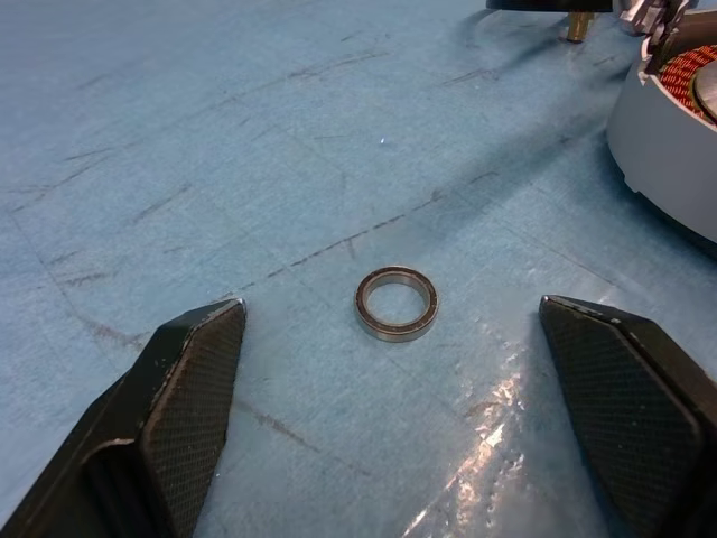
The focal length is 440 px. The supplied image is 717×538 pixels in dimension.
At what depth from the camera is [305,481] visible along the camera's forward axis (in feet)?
0.285

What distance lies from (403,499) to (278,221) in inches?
3.26

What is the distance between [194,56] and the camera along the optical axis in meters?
0.204

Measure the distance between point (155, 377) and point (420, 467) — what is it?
5.3 centimetres

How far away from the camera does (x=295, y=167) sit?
149 millimetres

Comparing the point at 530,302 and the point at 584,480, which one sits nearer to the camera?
the point at 584,480

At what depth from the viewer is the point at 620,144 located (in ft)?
0.419

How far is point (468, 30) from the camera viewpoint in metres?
0.210

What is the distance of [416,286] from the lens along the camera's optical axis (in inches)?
4.53

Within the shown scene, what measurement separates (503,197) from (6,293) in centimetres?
14.5

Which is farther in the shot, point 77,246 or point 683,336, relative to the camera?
point 77,246

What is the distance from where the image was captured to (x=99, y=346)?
108 millimetres

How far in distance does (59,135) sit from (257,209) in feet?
0.311

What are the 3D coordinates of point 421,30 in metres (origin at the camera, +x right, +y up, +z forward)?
(0.030, 0.116, 0.212)

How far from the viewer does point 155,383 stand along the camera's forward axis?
6.6 cm

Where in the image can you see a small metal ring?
[397,303]

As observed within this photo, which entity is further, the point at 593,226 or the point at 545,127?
the point at 545,127

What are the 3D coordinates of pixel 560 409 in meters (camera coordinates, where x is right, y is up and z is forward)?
(0.043, -0.030, 0.095)
